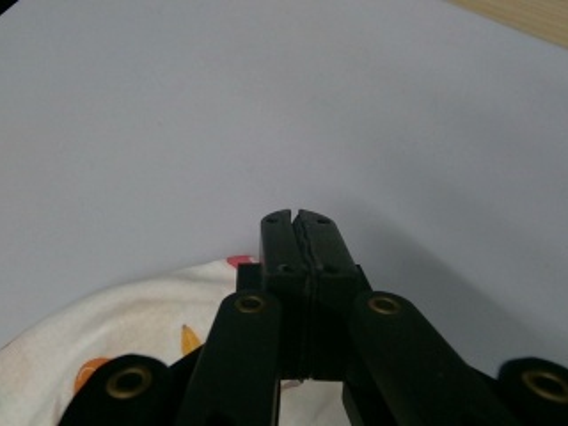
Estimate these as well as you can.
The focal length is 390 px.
The camera is separated from pixel 517,313 by 12.2 centimetres.
In this photo, of pixel 444,126 and pixel 554,341, the more distant one is pixel 444,126.
The range from the camera to pixel 20,274 is 17.3 centimetres.
Looking at pixel 196,96 and pixel 180,345, the camera sits closer to pixel 180,345.
The camera sees pixel 469,102 at a depth of 15.7 centimetres.
